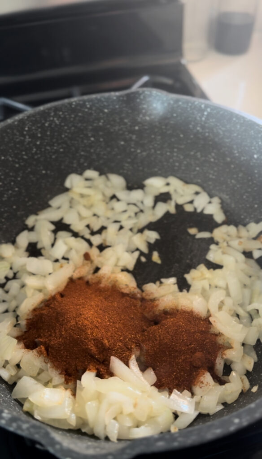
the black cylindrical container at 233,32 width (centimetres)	8.0
